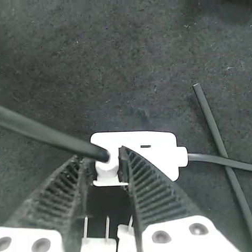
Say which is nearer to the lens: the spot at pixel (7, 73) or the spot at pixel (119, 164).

The spot at pixel (119, 164)

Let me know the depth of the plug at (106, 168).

0.118 m

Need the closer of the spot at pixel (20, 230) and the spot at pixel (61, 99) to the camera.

The spot at pixel (20, 230)

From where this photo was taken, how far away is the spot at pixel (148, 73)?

0.157 m

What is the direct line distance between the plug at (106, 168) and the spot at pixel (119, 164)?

0.007 m

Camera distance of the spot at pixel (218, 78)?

0.158 m

